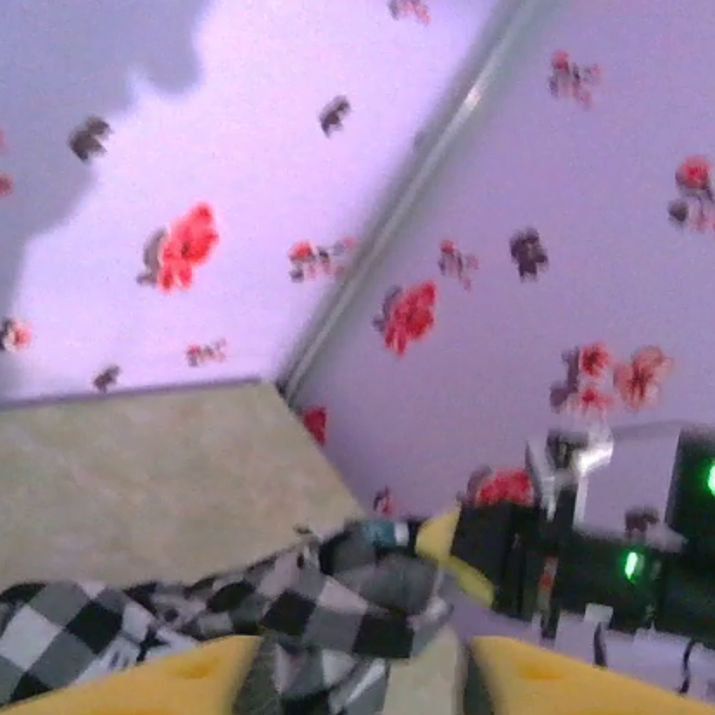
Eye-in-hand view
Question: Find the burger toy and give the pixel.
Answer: I can't answer that: there isn't a burger toy in the photo.

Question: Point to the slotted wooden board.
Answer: There isn't a slotted wooden board in this view.

